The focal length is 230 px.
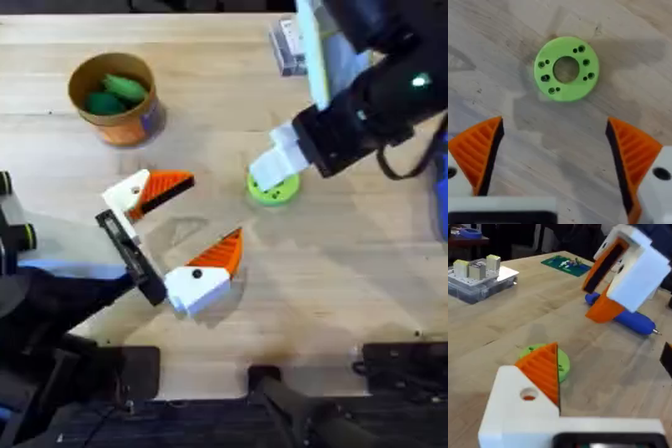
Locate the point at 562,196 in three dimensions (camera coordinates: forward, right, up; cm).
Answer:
(37.7, 0.4, -14.0)

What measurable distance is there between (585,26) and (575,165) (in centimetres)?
20.8

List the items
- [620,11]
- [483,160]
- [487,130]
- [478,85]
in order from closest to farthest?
[483,160] < [487,130] < [620,11] < [478,85]

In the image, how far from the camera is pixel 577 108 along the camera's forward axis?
0.339 metres

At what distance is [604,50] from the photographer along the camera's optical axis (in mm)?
319

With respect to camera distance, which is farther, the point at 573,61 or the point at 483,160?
the point at 573,61

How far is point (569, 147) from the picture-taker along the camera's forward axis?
1.165 ft

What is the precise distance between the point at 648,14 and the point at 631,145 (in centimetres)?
23.1

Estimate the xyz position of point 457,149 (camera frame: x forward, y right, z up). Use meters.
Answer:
(0.132, -0.061, -0.022)

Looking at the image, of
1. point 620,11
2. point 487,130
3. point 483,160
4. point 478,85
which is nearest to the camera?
point 483,160

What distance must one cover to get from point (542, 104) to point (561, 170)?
0.111 metres

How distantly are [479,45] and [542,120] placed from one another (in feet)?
0.467

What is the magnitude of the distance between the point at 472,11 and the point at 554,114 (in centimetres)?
18.6

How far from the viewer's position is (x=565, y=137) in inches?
13.82

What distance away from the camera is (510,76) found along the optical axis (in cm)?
32.8

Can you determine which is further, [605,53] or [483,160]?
[605,53]

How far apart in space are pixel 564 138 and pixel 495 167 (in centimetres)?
12.2

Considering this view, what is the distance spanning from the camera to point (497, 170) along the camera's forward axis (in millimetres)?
366

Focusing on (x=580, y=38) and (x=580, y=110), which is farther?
(x=580, y=110)

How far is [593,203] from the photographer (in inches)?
14.97

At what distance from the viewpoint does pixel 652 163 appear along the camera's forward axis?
0.128 m

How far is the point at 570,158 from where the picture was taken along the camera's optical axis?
0.359 metres

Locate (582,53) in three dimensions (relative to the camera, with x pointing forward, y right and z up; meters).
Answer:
(0.301, 0.030, 0.078)
